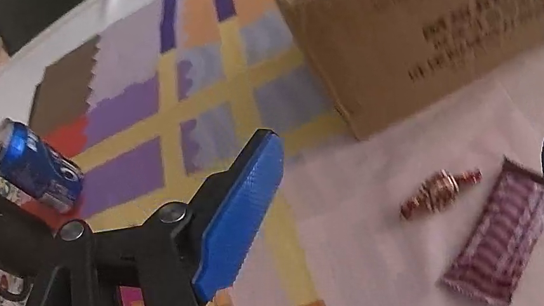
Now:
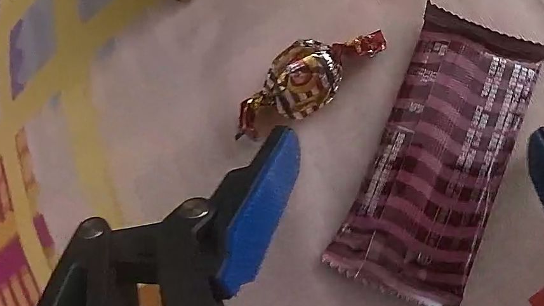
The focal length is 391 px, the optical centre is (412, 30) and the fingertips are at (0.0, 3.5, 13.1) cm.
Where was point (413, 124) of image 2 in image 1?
[494, 215]
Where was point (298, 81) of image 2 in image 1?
[441, 194]
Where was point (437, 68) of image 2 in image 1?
[506, 189]
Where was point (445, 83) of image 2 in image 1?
[511, 197]
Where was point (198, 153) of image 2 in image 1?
[370, 228]
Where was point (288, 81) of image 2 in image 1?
[437, 193]
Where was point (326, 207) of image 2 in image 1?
[445, 254]
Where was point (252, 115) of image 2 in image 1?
[411, 210]
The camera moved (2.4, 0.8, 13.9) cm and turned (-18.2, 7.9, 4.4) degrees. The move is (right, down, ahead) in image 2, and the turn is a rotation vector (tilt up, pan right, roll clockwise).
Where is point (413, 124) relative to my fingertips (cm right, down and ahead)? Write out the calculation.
In image 1: (494, 215)
Lens distortion: too large to triangulate
Estimated depth ≈ 12.3 cm
Right of the camera = (x - centre x) · depth / focal length = (413 - 412) · 12.3 / 391 = 0.0 cm
Down from the camera = (y - centre y) · depth / focal length = (124 - 30) · 12.3 / 391 = 3.0 cm
From the fingertips = (right, down, depth) - fingertips = (0.0, 3.0, 12.3) - (0.0, 3.5, 13.1) = (0.0, -0.5, -0.8) cm
Would the fingertips close on that exact spot? yes
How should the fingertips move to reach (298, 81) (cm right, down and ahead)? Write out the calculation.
In image 1: (441, 194)
Lens distortion: too large to triangulate
Estimated depth ≈ 12.1 cm
Right of the camera ≈ -3.7 cm
Down from the camera ≈ 1.6 cm
From the fingertips = (right, down, depth) - fingertips = (-3.7, 1.6, 12.1) - (0.0, 3.5, 13.1) = (-3.7, -1.9, -1.0) cm
Would the fingertips close on that exact spot? no
